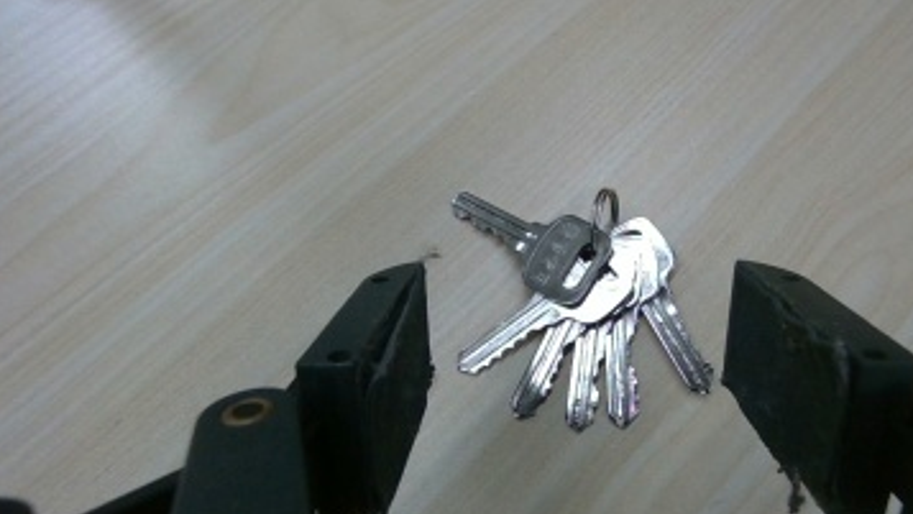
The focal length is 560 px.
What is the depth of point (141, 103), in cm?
18.6
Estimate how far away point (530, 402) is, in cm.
14.4
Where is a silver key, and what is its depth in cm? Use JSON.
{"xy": [543, 313], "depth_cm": 15.1}
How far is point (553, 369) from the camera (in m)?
0.147
